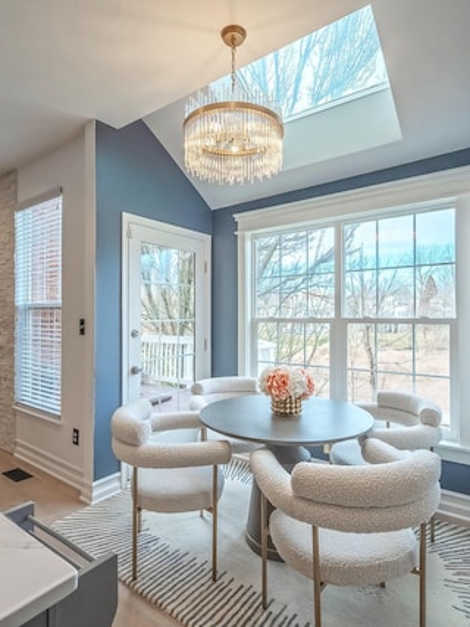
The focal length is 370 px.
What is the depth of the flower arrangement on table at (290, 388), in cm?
212.7
